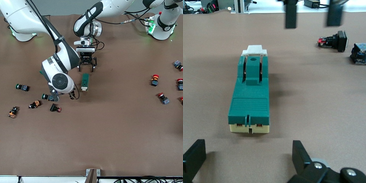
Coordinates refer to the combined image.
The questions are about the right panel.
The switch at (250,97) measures 4.3 cm across.
